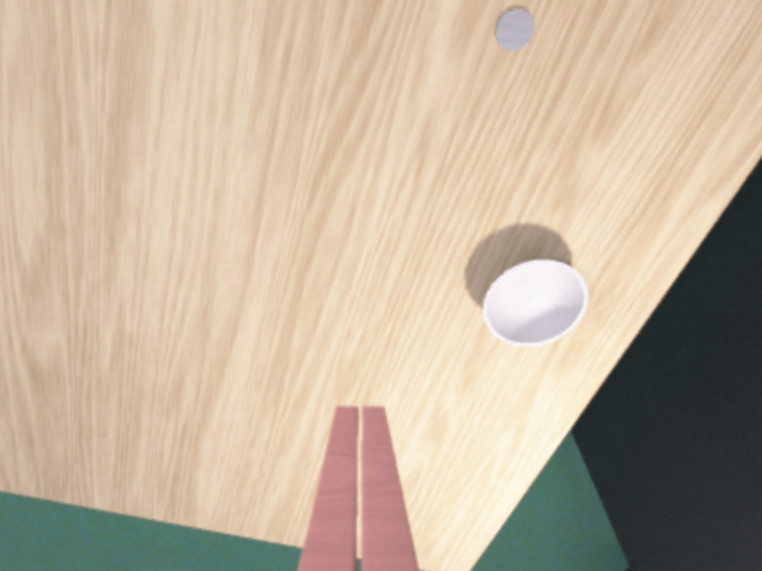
**Question:** What is the depth gap between the gripper fingertips and the bowl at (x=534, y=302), along the approach direction only in mm?
**Answer:** 308 millimetres.

**Question:** How far am I from the coin, measured at the fingertips in mm?
**Answer:** 333 millimetres.

**Question:** Does the end effector need a leftward or rightward shift to align with the bowl?
**Answer:** Right.

**Question:** Does the TCP fall short of the spot at (x=673, y=129) after 180 millimetres along its heading? Reply YES or NO.
**Answer:** YES.

**Question:** How much lateral travel brings the tool tip in line with the spot at (x=384, y=309) in mm?
**Answer:** 21 millimetres right.

